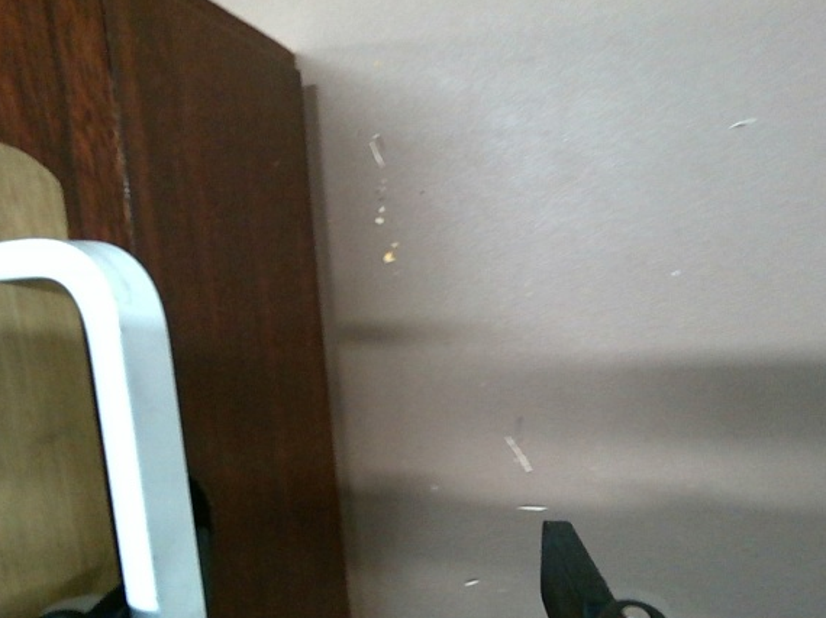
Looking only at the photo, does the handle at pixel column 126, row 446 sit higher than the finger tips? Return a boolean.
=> True
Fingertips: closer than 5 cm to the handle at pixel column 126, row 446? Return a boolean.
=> False
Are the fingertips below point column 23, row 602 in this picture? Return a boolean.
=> False
